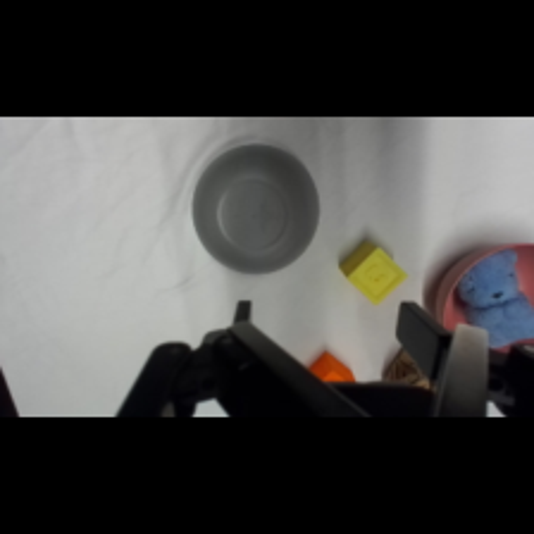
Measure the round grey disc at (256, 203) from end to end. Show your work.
Real span ≈ 16.2 cm
Endpoints: (256, 146), (256, 272)
Apparent span = 272 - 146 = 126 px
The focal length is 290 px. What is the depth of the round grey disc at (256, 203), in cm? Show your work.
Depth = focal length × real span / apparent span = 290 × 16.2 / 126 = 37.3 cm
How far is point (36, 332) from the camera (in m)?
0.45
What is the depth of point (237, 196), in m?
0.34
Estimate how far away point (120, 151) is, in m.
0.38
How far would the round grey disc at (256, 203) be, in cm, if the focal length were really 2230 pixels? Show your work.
Depth = focal length × real span / apparent span = 2230 × 16.2 / 126 = 286.7 cm
